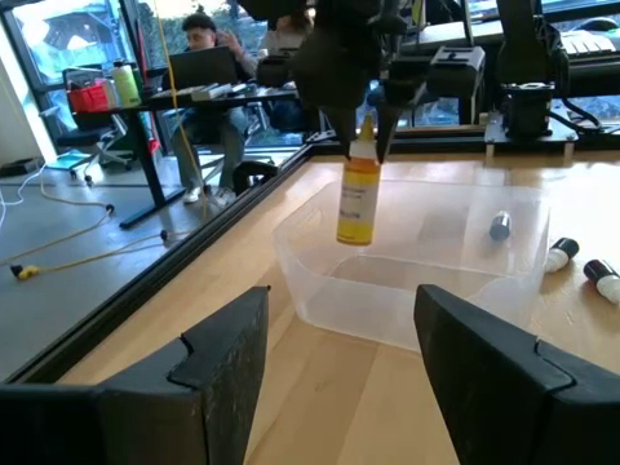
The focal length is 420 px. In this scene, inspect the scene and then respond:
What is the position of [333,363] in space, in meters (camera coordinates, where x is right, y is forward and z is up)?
(0.017, 0.307, -0.097)

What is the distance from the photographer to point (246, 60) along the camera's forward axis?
7.580 feet

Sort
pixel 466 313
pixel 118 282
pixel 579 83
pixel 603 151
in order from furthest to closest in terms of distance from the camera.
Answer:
pixel 118 282, pixel 579 83, pixel 603 151, pixel 466 313

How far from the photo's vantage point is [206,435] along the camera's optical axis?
6.0cm

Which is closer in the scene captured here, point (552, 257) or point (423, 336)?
point (423, 336)

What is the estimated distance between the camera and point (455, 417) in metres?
0.086

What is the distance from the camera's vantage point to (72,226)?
2.877 metres

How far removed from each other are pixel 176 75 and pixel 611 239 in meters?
2.228

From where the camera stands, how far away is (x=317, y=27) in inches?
12.02

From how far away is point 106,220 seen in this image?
9.496ft

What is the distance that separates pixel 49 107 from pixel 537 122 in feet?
15.078

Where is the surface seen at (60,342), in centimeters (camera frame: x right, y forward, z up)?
(-20.5, 33.2, -9.0)

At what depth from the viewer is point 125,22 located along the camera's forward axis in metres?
3.496

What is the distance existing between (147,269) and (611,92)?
92.7 centimetres

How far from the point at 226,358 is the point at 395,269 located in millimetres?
357

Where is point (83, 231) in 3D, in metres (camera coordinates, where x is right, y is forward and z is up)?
(-1.530, 2.756, 0.004)

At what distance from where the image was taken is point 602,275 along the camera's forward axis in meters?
0.341

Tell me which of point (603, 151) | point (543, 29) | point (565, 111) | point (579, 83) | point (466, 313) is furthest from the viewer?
point (579, 83)

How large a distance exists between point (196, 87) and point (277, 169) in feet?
5.829

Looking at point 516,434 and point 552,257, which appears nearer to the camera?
point 516,434

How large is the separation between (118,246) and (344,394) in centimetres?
251.8

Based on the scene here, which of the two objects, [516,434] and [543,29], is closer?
[516,434]

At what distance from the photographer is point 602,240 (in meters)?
0.411
